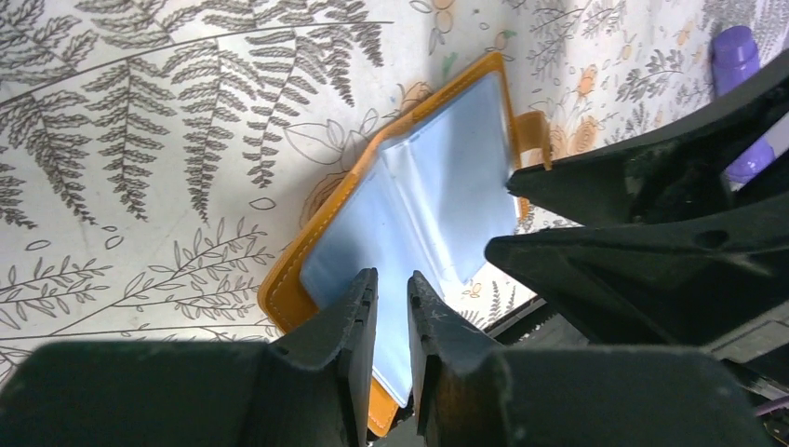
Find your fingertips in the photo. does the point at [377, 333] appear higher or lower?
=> The point at [377, 333] is lower in the photo.
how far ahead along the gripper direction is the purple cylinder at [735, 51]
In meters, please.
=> Still 0.252 m.
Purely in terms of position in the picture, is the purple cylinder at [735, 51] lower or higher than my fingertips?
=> In the picture, the purple cylinder at [735, 51] appears higher than the fingertips.
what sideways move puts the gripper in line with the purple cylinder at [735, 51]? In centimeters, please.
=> That's 29.2 cm to the right.
